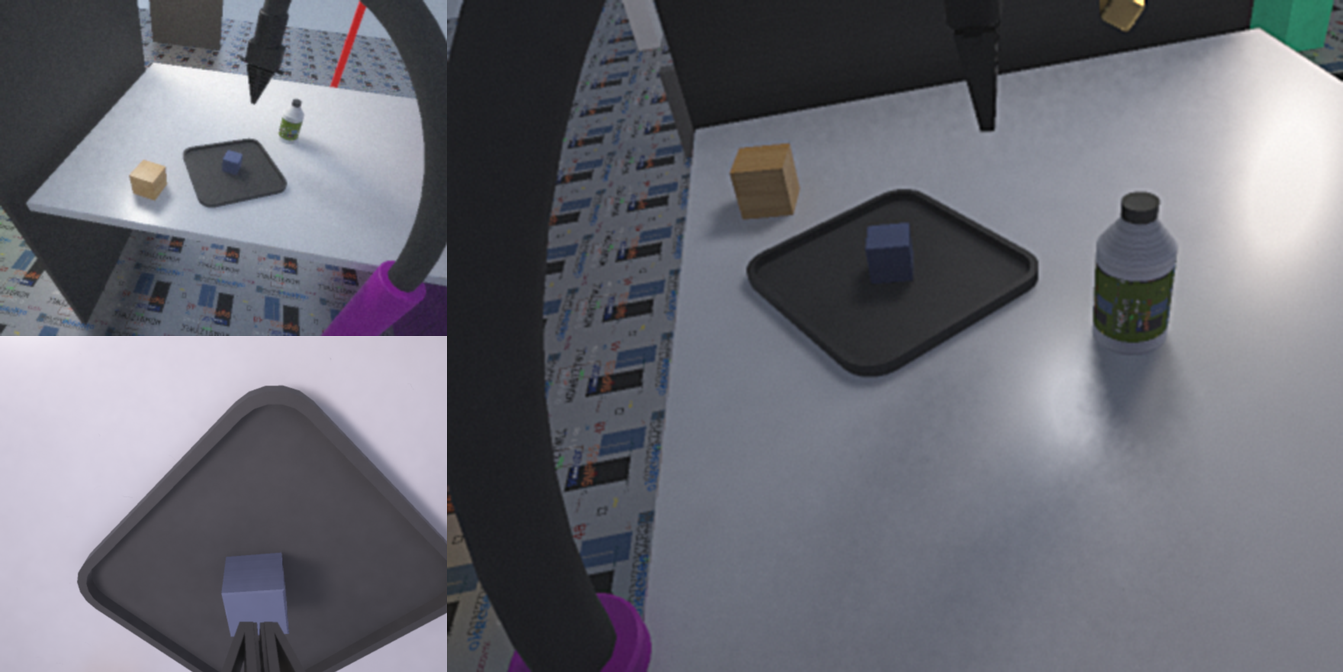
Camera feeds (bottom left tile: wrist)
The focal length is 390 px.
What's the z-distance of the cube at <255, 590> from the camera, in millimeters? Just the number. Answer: 272
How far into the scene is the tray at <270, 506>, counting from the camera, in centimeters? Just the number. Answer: 28.6
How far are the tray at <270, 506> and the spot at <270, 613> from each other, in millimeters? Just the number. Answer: 77
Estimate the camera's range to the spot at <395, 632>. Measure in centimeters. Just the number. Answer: 32.3
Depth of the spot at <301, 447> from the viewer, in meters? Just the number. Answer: 0.262
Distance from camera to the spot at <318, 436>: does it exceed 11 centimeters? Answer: Yes.
